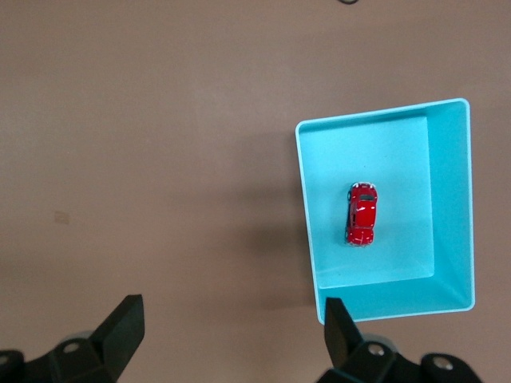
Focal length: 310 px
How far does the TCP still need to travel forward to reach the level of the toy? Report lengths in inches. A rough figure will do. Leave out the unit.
14
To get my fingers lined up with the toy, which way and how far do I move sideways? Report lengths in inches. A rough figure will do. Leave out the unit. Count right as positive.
+7
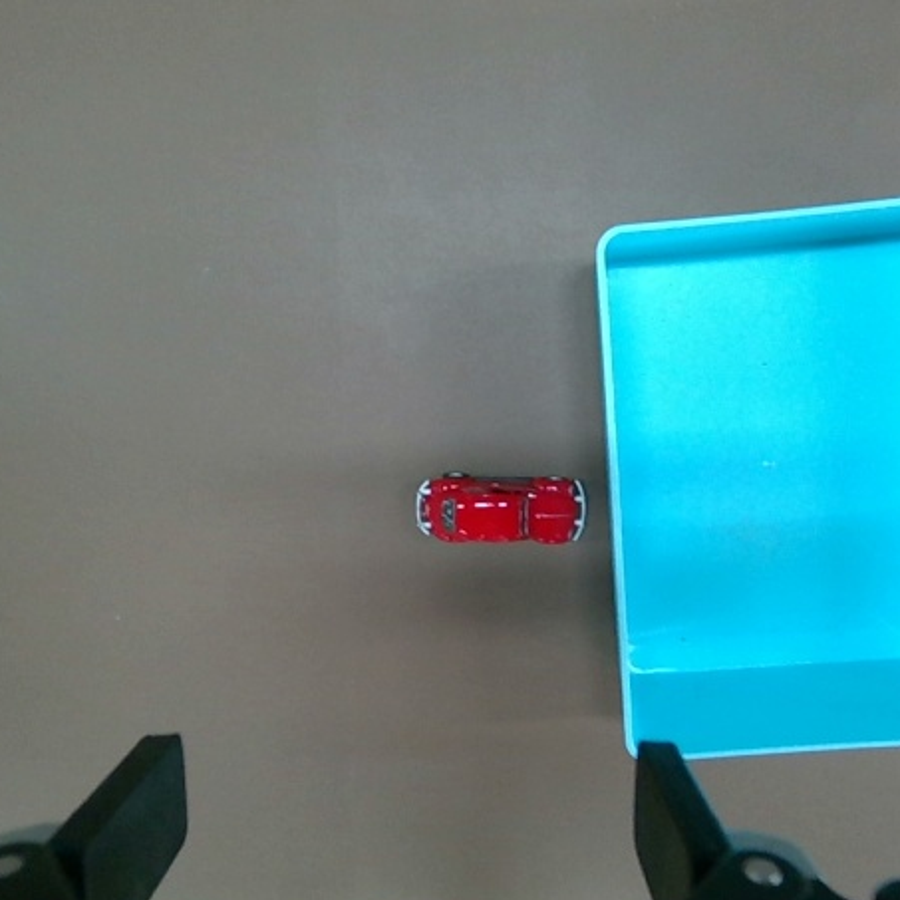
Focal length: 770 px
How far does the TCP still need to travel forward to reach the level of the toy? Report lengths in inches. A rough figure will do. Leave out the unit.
14
